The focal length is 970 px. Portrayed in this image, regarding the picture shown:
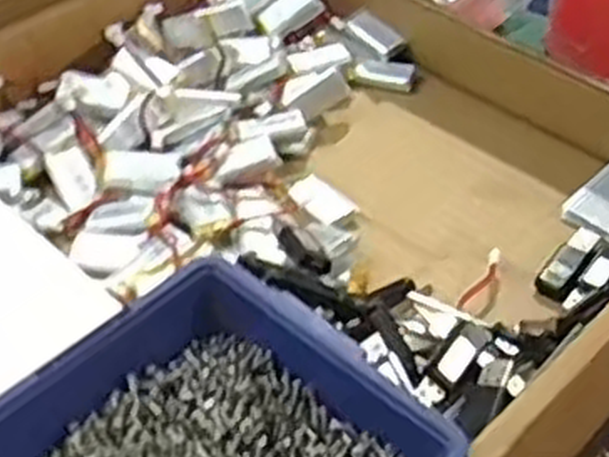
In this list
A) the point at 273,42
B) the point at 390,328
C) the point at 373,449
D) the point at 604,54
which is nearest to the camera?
the point at 373,449

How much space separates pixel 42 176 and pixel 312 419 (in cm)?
22.8

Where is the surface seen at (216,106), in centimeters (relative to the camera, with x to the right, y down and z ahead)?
(-4.7, -6.8, 55.6)

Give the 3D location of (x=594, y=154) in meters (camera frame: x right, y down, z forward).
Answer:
(0.162, -0.041, 0.530)

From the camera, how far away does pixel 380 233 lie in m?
0.506

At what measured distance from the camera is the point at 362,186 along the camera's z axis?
53.3 centimetres

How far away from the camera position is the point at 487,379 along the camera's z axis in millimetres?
388

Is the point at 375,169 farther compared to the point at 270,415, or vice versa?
the point at 375,169

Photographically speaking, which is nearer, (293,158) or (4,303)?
(4,303)

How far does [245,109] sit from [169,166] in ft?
0.207

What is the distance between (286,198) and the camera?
1.683 ft

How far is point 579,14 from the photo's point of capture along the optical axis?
1.813ft

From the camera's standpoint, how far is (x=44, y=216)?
0.519 metres

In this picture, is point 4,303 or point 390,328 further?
point 4,303

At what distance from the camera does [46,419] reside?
1.238ft

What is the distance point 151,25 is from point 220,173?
13.9 centimetres

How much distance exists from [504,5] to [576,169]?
5.58 inches

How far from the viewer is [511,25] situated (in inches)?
25.32

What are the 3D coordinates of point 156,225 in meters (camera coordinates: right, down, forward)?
(-0.069, -0.002, 0.493)

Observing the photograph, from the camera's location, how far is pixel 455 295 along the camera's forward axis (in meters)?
0.470

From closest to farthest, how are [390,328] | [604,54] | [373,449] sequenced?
[373,449] < [390,328] < [604,54]

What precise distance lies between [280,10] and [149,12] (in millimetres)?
77

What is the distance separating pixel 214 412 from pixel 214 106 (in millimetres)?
214
